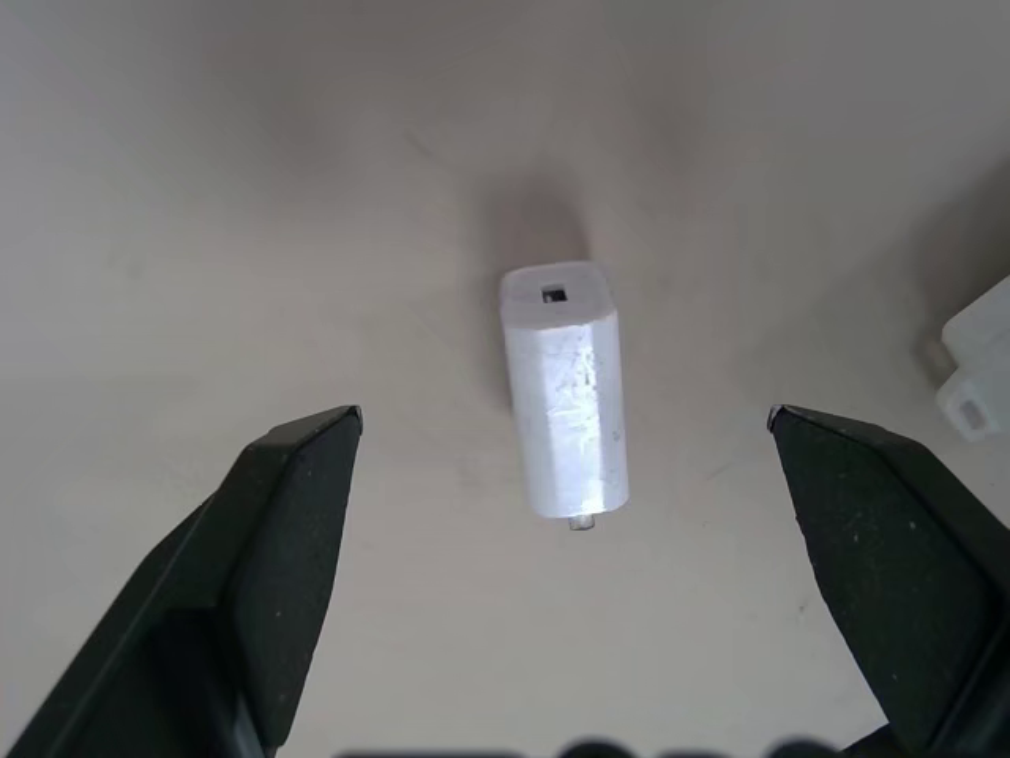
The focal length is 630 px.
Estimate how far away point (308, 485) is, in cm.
7.7
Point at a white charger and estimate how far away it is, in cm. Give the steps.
Location: (565, 390)
Opposite edges: (513, 404), (623, 389)
Span in the image = √((623 - 513)² + (404 - 389)²) = 111 px
True span ≈ 2.4 cm
Distance from the camera = focal length × true span / span in the image = 630 × 2.4 / 111 = 13.6 cm
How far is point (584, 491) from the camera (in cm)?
14.5
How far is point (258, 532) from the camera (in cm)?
6.4
